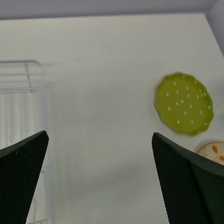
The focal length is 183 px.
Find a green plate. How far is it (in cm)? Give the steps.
Position in the image: (185, 103)
Edge pixels: (170, 74), (197, 133)
Span in pixels = √((197 - 170)² + (133 - 74)²) = 65 px
True span ≈ 19.1 cm
Distance = focal length × true span / span in pixels = 183 × 19.1 / 65 = 53.8 cm
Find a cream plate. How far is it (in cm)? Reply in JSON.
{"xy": [223, 156], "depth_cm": 52.5}
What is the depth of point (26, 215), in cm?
11.3
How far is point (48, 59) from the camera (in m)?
0.480
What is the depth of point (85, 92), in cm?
48.1
